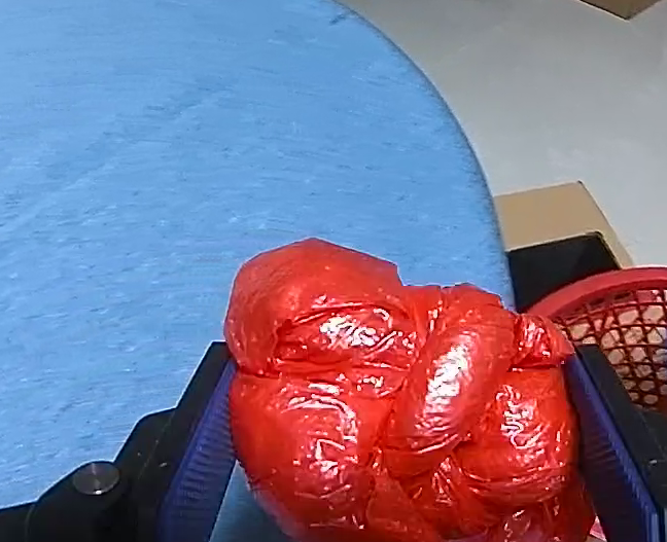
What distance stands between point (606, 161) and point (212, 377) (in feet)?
4.349

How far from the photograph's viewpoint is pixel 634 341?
0.355m

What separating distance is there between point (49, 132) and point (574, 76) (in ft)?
4.697

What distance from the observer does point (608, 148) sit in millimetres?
1286

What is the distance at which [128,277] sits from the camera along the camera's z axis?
28.6cm

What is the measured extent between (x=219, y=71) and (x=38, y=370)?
0.777 feet

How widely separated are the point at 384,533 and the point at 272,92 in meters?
0.326

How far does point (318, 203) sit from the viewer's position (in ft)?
1.027

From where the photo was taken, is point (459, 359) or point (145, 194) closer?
point (459, 359)

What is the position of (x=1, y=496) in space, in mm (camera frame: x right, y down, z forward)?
(-131, 91, 214)

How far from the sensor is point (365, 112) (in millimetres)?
363

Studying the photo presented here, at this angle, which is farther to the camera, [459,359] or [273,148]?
[273,148]

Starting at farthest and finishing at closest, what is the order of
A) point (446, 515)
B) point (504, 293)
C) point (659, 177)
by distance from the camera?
point (659, 177) → point (504, 293) → point (446, 515)

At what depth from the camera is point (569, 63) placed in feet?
5.001

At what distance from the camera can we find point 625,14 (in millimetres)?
1689

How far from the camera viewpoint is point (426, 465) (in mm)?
97

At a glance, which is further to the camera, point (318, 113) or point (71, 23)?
point (71, 23)

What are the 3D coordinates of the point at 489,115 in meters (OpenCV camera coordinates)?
(0.354, -0.352, 1.382)

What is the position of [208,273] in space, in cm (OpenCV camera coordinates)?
(-5.7, 0.2, 28.6)

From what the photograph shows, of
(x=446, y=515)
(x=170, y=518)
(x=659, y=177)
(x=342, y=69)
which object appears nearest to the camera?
(x=170, y=518)

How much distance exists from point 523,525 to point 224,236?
224 mm

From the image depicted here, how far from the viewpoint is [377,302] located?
0.109 meters

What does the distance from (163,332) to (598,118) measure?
1.353 m
